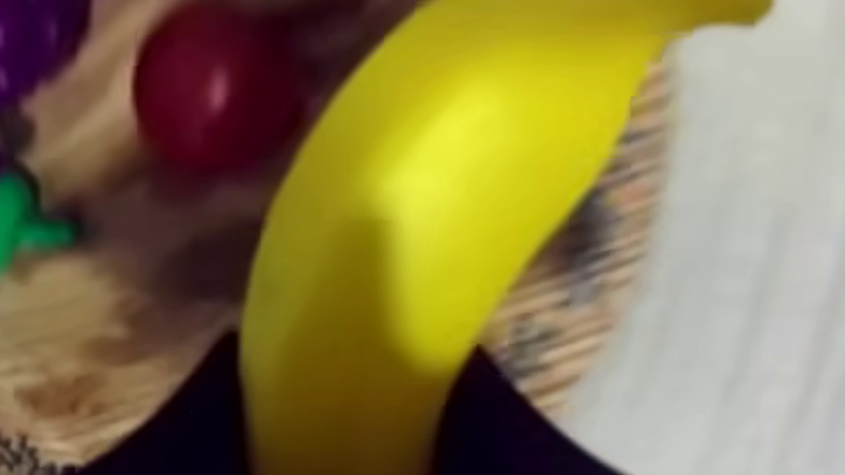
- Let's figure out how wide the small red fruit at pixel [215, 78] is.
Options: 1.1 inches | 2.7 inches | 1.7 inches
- 1.7 inches
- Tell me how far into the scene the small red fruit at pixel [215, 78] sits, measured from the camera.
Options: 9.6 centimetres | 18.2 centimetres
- 18.2 centimetres
